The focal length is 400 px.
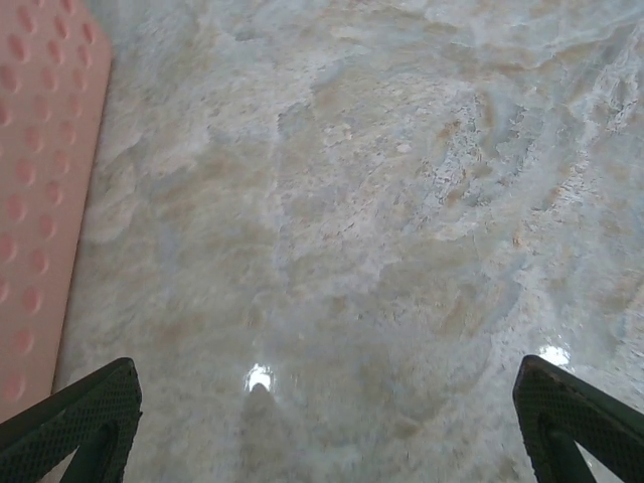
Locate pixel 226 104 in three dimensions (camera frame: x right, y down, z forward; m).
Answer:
(-0.047, -0.071, 0.196)

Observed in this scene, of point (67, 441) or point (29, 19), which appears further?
point (29, 19)

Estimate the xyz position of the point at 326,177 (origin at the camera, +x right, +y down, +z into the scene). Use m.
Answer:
(0.003, -0.030, 0.175)

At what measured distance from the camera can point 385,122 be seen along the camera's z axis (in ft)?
0.596

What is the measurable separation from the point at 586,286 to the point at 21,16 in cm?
23.5

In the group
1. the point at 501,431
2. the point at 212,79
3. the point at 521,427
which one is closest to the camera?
the point at 521,427

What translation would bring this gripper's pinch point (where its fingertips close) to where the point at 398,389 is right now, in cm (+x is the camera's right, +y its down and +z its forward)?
(2.6, 1.9, 4.4)

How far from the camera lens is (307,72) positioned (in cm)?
19.8

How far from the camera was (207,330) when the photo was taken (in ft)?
0.511

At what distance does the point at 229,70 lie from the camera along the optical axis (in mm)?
204

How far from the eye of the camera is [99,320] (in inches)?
6.39

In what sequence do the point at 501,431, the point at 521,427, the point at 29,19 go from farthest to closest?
the point at 29,19 > the point at 501,431 > the point at 521,427

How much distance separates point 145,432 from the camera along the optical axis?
144 mm

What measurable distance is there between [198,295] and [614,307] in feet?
0.519

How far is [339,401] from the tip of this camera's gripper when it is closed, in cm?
5.1

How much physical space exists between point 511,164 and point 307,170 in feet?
0.288

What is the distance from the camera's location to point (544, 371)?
0.083 m

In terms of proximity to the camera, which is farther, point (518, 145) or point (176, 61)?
point (176, 61)

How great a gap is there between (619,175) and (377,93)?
10.9cm

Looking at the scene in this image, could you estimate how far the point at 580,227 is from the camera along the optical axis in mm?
154

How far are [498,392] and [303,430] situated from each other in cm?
6.9

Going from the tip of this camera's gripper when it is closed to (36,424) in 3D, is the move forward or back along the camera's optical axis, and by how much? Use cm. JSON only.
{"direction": "back", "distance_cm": 3.1}

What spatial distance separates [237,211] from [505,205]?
11.3 cm

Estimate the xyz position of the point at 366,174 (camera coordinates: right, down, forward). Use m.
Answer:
(0.020, -0.031, 0.173)

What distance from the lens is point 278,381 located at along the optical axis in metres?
0.146

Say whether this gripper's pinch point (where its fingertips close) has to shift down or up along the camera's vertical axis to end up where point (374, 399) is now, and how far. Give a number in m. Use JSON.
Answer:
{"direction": "down", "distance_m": 0.022}

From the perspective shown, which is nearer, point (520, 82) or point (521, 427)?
point (521, 427)
